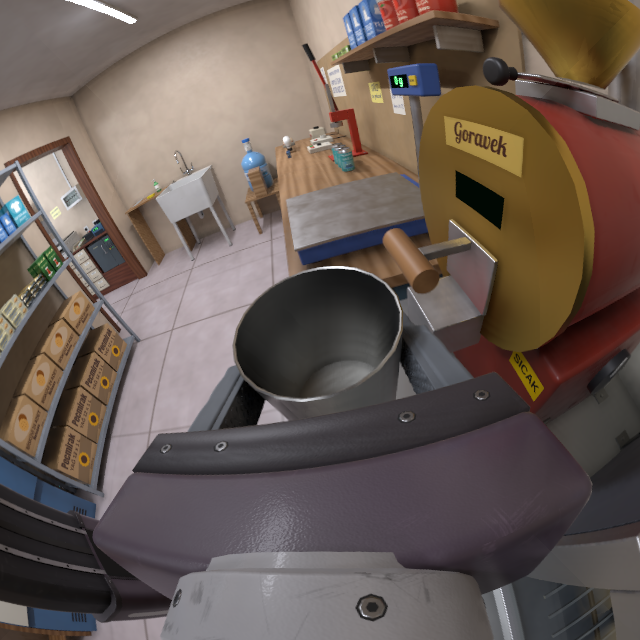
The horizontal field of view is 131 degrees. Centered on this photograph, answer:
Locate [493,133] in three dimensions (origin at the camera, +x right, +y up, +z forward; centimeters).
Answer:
(12.2, 13.1, 13.9)

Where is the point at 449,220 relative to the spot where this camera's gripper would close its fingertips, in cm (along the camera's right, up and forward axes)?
(13.1, 11.9, 7.7)

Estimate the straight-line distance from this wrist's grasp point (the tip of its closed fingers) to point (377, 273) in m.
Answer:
0.481

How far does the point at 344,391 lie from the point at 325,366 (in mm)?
112

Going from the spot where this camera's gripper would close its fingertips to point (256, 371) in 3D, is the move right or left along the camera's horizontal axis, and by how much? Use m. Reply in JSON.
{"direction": "left", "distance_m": 0.040}

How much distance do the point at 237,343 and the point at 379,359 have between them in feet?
0.327

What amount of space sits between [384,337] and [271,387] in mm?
74

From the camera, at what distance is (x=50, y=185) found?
2.203 m

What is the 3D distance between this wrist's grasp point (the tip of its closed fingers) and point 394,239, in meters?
0.117

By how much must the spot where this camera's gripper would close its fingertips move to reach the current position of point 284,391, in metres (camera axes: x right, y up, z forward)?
(-0.029, -0.033, -0.004)

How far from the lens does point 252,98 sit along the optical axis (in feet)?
7.535

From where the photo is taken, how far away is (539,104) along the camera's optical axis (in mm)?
112

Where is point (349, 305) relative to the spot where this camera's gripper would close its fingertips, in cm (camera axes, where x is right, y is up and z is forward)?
(1.3, 2.3, -1.2)

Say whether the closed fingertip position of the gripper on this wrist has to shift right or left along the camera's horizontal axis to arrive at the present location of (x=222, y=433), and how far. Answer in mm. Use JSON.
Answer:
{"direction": "left", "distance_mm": 35}

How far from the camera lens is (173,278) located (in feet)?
9.219

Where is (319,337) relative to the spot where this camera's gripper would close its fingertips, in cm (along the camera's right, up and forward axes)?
(-0.6, 0.2, 1.0)

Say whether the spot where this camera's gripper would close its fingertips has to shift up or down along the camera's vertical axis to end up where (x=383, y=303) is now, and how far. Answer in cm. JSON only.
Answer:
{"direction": "up", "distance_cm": 2.3}

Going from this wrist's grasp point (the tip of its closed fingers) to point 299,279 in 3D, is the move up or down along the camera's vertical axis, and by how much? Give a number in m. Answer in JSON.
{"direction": "up", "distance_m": 0.038}

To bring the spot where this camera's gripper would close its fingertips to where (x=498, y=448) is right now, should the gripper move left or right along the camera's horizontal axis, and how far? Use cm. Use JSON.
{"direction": "right", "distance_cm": 3.0}

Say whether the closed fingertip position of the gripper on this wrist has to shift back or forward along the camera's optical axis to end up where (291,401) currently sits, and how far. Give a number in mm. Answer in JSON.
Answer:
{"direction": "back", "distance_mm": 79}
